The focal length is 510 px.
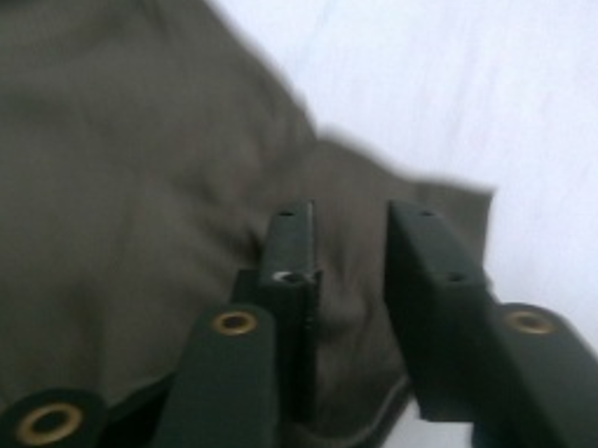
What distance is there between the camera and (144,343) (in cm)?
10.8

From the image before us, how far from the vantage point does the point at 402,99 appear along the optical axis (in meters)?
0.170

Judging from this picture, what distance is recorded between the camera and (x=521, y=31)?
0.189m

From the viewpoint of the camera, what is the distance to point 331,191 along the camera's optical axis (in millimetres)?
147

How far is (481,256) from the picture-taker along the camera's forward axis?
0.148 meters

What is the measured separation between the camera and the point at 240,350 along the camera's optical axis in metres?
0.064

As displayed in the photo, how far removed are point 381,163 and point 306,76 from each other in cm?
4.1

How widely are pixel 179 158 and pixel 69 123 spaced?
0.114 feet

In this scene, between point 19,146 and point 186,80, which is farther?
point 186,80

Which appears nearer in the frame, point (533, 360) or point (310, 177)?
point (533, 360)

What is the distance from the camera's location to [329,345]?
0.379ft

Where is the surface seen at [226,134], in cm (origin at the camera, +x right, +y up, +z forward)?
(-2.2, 2.7, 15.4)

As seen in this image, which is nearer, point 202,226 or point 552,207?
point 202,226

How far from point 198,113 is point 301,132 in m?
0.032

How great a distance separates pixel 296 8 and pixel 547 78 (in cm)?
9.4

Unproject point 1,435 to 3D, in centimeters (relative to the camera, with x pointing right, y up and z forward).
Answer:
(-3.1, -2.2, 5.4)

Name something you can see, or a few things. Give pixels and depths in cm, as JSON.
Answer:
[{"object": "sleeve", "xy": [371, 216], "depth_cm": 14.2}]

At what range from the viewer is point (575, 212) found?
0.157 m
